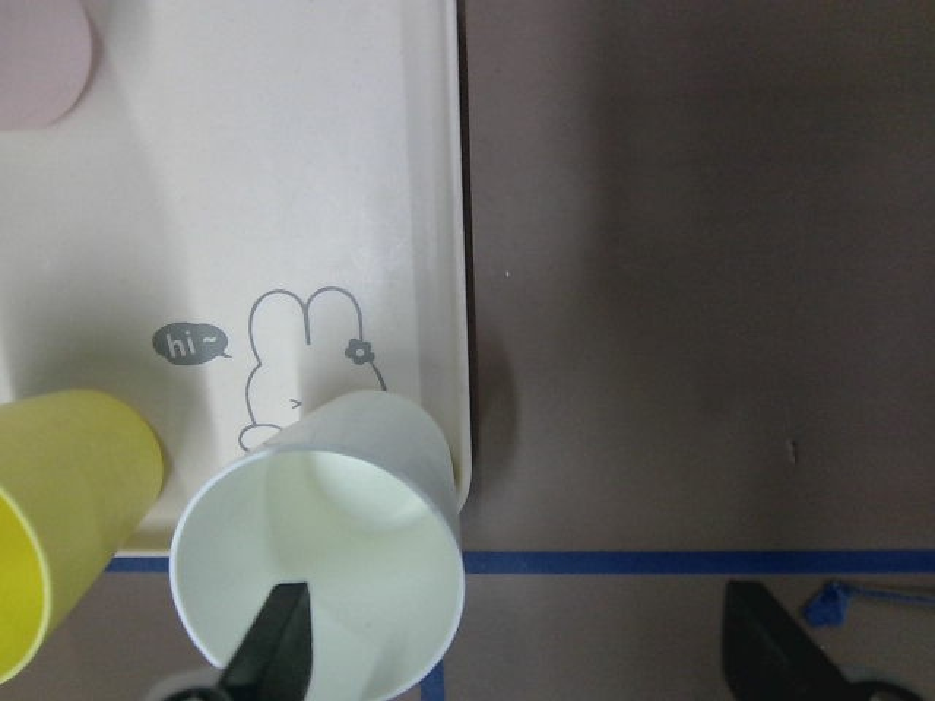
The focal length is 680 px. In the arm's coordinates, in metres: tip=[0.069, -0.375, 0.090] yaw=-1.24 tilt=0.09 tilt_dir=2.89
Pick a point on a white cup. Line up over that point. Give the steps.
White cup: at (342, 504)
Going straight down, the gripper lands at: (519, 456)
Gap right in the picture ≈ -0.068 m
Gap up in the picture ≈ -0.019 m
Picture right, in the arm's axes = (cos(yaw), sin(yaw)) = (cos(-1.24), sin(-1.24)) = (0.325, -0.946)
Picture up, in the arm's axes = (-sin(yaw), cos(yaw)) = (0.946, 0.325)
Move = gap right × picture right + gap up × picture up = -0.068 × (0.325, -0.946) + (-0.019) × (0.946, 0.325) = (-0.040, 0.058) m
Goal = tip + move = (0.069, -0.375) + (-0.040, 0.058) = (0.029, -0.317) m
Distance to move = √((-0.040)² + 0.058²) = 0.070 m
Lined up before the move (within 0.02 m)? 0.070 ≥ 0.02, so no
